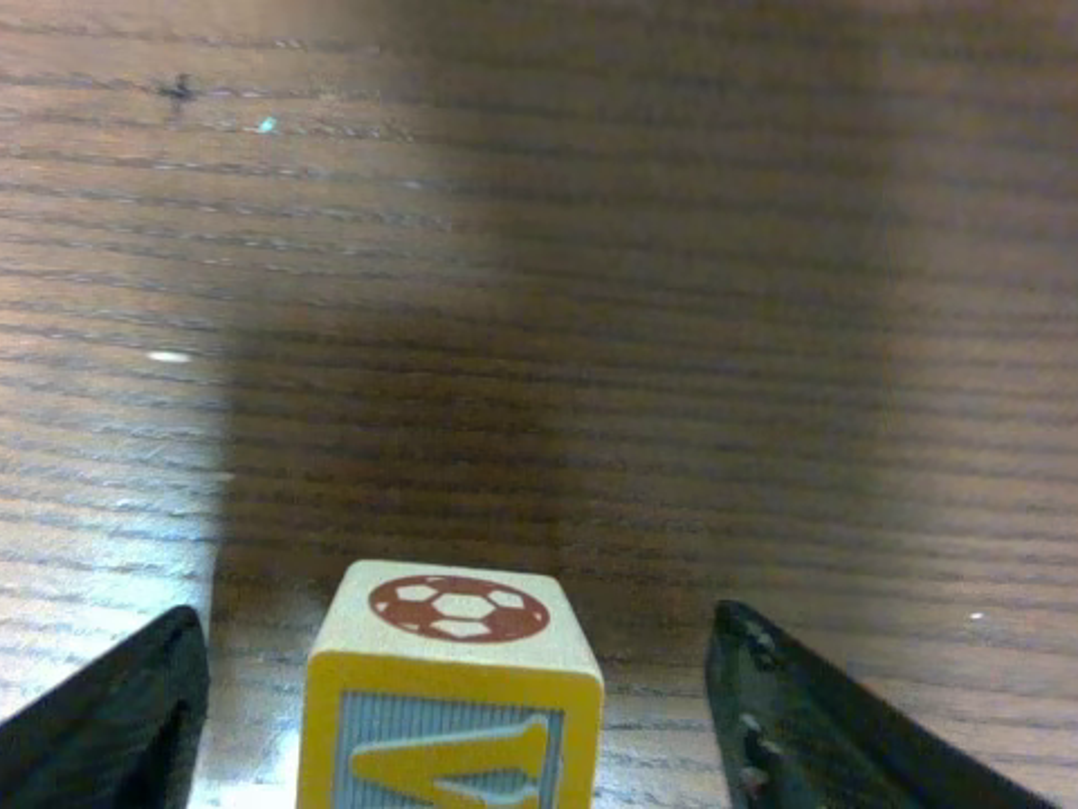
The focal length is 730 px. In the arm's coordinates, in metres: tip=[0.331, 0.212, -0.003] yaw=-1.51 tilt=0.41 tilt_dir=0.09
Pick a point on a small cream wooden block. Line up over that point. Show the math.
Small cream wooden block: pixel (454, 675)
Where the gripper would land: (443, 669)
Error right in the picture: about 0.002 m
Error up in the picture: about 0.009 m
Picture right, in the arm's axes = (cos(yaw), sin(yaw)) = (cos(-1.51), sin(-1.51)) = (0.061, -0.998)
Picture up, in the arm's axes = (-sin(yaw), cos(yaw)) = (0.998, 0.061)
Move = error right * picture right + error up * picture up = 0.002 * (0.061, -0.998) + 0.009 * (0.998, 0.061) = (0.009, -0.001) m
Target = tip + move = (0.331, 0.212) + (0.009, -0.001) = (0.340, 0.211) m
Length of the move = sqrt(0.009^2 + (-0.001)^2) = 0.009 m
Lined up already (within 0.02 m)? 0.009 < 0.02, so yes
